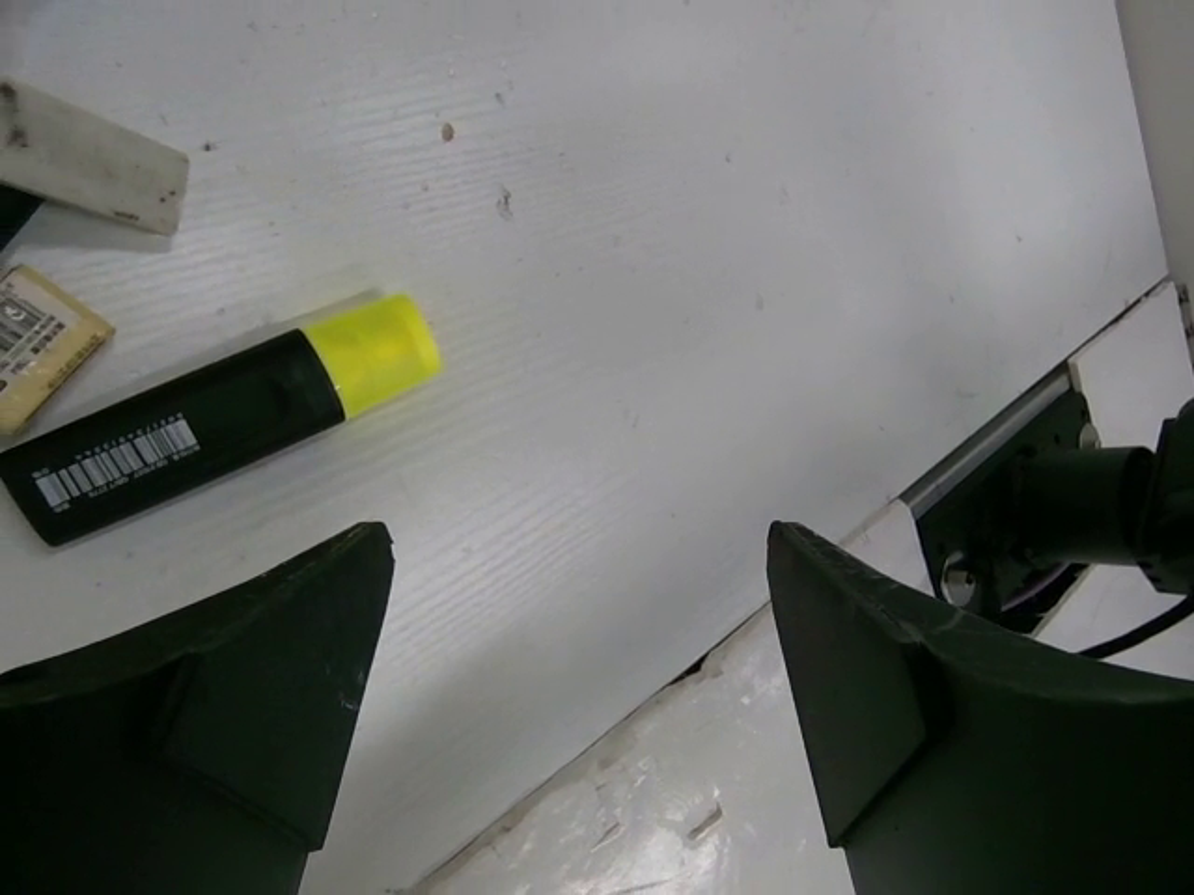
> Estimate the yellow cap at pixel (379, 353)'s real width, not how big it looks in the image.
approx. 3.1 centimeters
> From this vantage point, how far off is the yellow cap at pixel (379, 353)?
approx. 19.9 centimeters
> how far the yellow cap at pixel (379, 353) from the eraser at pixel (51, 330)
approx. 7.3 centimeters
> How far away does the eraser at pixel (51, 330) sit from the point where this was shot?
approx. 16.0 centimeters
